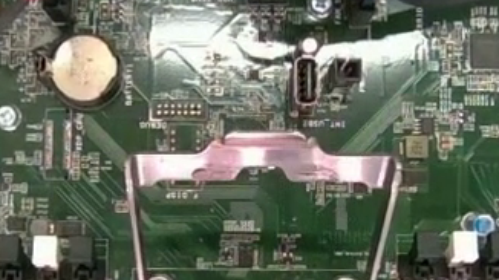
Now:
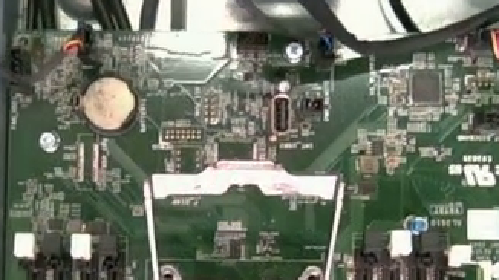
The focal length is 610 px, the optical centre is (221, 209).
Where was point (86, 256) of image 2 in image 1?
[53, 264]
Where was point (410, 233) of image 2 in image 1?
[475, 234]
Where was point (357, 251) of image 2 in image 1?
[403, 258]
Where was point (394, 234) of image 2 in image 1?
[455, 236]
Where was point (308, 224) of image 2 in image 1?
[339, 223]
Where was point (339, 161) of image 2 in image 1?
[379, 143]
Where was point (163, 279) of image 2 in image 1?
out of view
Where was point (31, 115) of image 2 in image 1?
out of view
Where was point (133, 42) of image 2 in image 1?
out of view
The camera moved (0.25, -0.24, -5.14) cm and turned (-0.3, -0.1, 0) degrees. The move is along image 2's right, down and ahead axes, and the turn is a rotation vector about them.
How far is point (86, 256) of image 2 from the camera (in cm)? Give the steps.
Match in image 1: (53, 264)
Lens distortion: small
With the camera's turn undone = (53, 264) rotated by (0.3, 0.1, 0) degrees = (54, 261)
Disparity in x = 54 - 86 = -32 px
Pixels from centre = 54 - 221 = -167 px
Depth = (focal length * move right - pixels from centre * move ahead) / disparity = (610 * 0.25 - (-167) * (-5.14)) / (-32) = (152.5 - 858.38) / (-32) = -705.88 / (-32) = 22.1 cm
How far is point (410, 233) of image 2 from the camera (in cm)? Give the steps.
Match in image 1: (475, 234)
Lens distortion: small
With the camera's turn undone = (475, 234) rotated by (0.3, 0.1, 0) degrees = (476, 231)
Disparity in x = 476 - 410 = 66 px
Pixels from centre = 476 - 221 = 255 px
Depth = (focal length * move right - pixels from centre * move ahead) / disparity = (610 * 0.25 - 255 * (-5.14)) / 66 = (152.5 - (-1310.7)) / 66 = 1463.2 / 66 = 22.2 cm
